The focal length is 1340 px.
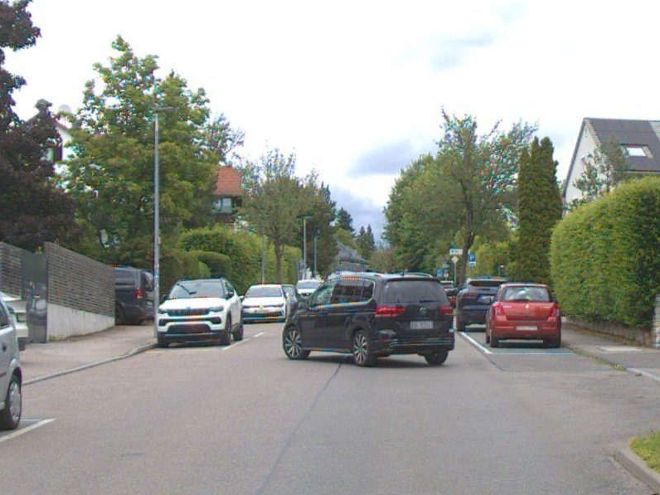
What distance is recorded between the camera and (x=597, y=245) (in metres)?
34.2

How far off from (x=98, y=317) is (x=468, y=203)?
25.3 meters

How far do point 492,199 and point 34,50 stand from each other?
71.4ft

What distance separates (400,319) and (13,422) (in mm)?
10247

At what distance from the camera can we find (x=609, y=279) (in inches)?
1295

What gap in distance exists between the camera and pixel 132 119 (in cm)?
5534

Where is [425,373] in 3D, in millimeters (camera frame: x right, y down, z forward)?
(1630, 2044, 22662)

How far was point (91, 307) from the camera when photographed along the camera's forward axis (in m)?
40.7

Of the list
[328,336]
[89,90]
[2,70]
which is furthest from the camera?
[89,90]

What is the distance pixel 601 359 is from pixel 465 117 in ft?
129

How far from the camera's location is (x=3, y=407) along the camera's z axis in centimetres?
1457

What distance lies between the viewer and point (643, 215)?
3030cm

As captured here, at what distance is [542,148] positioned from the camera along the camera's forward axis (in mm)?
59751

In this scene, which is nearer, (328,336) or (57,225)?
(328,336)

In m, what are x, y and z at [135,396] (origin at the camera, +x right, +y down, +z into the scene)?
(-2.73, 2.01, 19.22)

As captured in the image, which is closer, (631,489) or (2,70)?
(631,489)

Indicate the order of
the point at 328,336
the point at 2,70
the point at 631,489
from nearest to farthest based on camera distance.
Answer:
the point at 631,489 → the point at 328,336 → the point at 2,70

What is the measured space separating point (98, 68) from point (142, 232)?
674cm

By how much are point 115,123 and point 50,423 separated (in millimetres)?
40016

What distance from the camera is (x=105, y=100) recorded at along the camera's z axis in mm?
55047

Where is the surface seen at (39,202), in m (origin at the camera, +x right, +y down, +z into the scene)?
(-10.63, -1.57, 50.60)

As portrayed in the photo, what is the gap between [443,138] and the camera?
2513 inches
